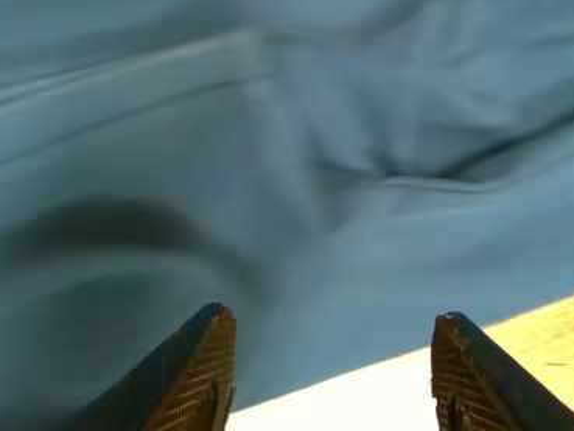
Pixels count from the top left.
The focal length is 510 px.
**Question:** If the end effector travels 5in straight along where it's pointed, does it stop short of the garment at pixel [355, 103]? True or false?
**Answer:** True.

